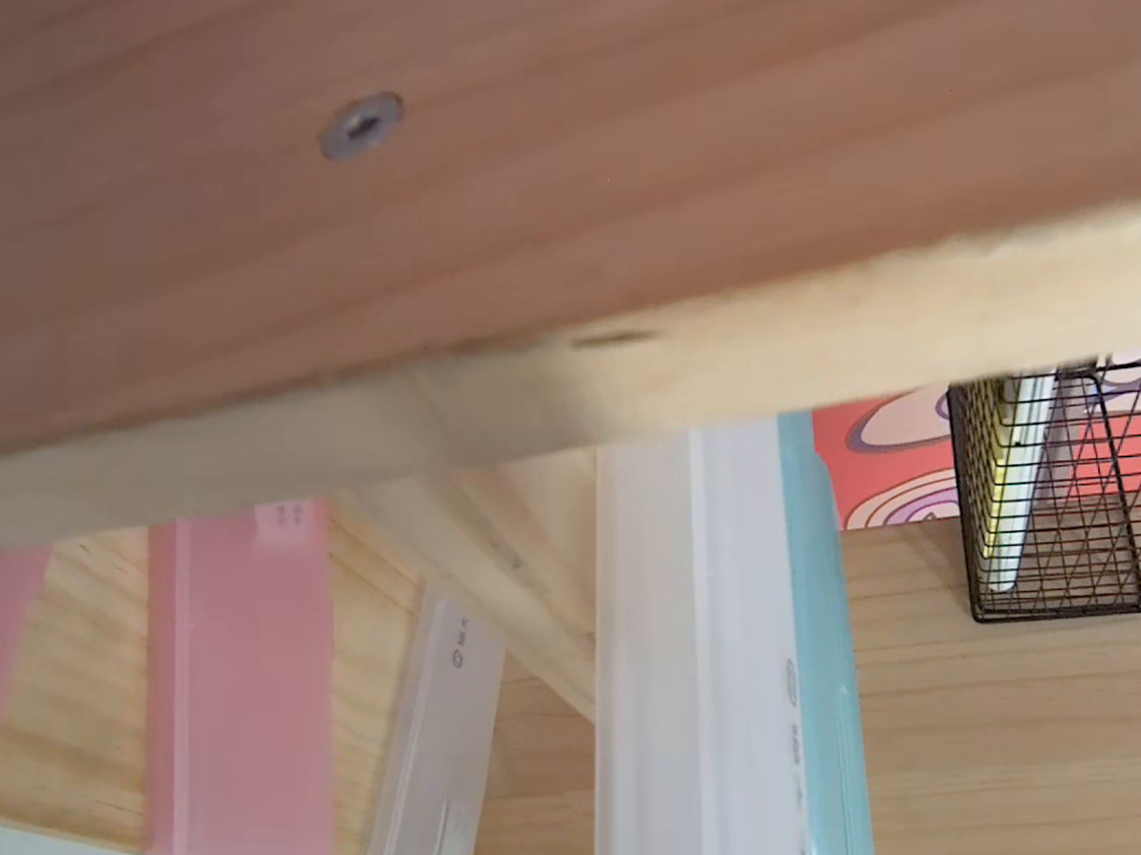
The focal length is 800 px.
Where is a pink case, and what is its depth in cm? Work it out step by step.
Position in the image: (254, 654)
Edge pixels: (150, 724), (330, 726)
Span in pixels = sqrt((330 - 150)**2 + (726 - 724)**2) = 180 px
Physical span ~ 7.0 cm
Depth = focal length * physical span / span in pixels = 800 * 7.0 / 180 = 31.1 cm
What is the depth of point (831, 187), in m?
0.064
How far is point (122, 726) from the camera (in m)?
0.268
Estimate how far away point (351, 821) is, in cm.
36.9
